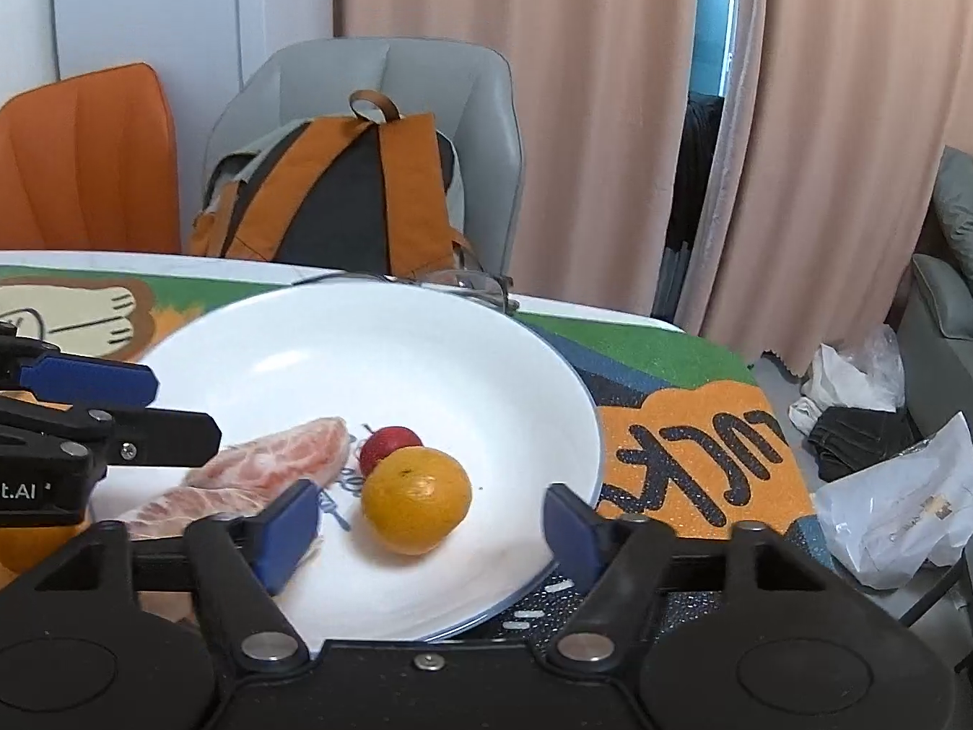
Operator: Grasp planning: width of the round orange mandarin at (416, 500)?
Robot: 4.0 centimetres.
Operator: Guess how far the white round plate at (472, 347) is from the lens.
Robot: 26.2 centimetres.
